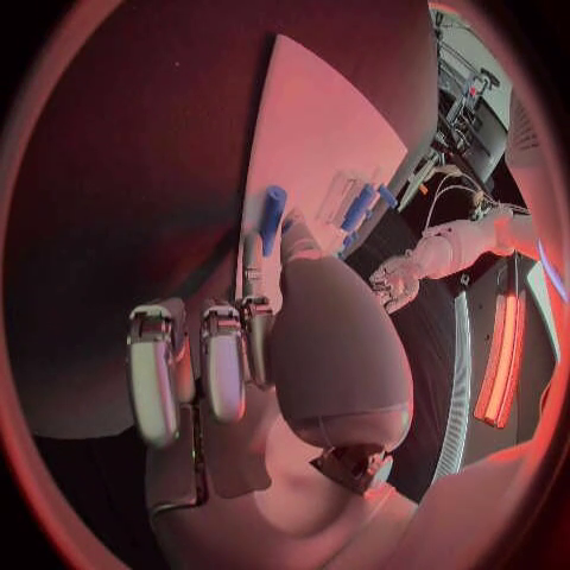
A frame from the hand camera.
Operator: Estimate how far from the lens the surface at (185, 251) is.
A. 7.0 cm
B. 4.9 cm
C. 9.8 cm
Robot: C
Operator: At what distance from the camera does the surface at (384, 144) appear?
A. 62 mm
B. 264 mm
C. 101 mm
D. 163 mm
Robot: D
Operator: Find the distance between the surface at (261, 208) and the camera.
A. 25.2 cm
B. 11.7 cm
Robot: B
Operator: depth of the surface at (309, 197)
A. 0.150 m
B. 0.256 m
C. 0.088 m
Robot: A
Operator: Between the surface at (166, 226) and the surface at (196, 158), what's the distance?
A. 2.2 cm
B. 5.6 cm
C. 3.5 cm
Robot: C
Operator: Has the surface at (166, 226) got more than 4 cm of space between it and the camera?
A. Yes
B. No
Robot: A
